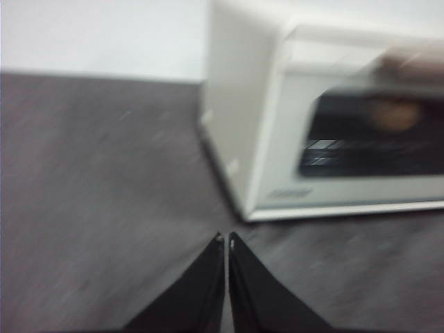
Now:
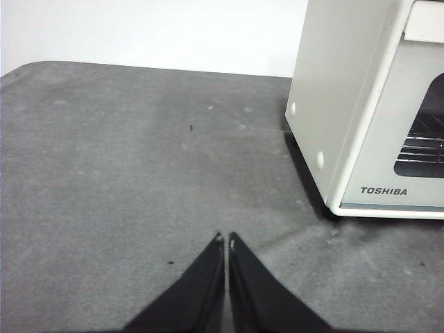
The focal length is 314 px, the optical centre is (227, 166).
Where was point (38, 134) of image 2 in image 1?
out of view
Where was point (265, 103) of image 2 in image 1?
[183, 109]
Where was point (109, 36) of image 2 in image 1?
[7, 36]
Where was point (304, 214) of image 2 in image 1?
[224, 219]
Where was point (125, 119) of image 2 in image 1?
[28, 129]
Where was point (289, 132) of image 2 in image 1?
[206, 138]
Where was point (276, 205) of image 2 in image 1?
[197, 211]
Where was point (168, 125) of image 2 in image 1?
[79, 135]
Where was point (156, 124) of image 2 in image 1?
[65, 134]
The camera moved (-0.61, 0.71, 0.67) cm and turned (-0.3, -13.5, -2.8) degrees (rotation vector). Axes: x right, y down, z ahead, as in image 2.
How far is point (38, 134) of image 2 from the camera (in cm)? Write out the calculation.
In image 1: out of view, so can't triangulate
Estimated depth ≈ 40.4 cm
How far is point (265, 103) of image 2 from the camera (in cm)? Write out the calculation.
In image 1: (183, 109)
Lens distortion: small
With the camera's turn undone = (183, 109) rotated by (0.3, 13.5, 2.8) degrees = (260, 107)
Disparity in x = 260 - 265 = -5 px, too small to triangulate
Estimated depth ≈ 55.9 cm
